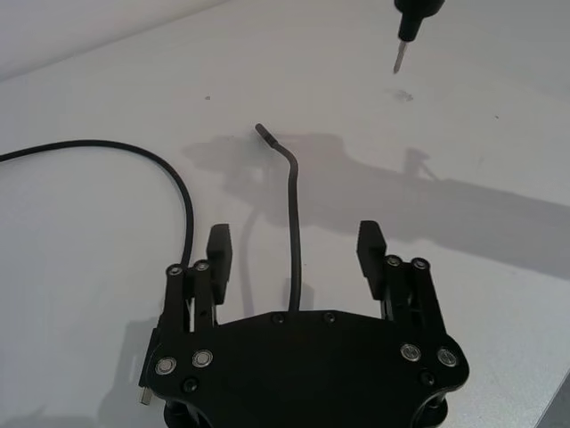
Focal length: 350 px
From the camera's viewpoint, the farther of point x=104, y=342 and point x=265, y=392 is point x=104, y=342.
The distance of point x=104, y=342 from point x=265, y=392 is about 170 mm.
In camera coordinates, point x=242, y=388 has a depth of 93 mm.
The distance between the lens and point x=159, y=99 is 357 mm.
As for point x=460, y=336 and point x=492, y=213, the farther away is point x=492, y=213.
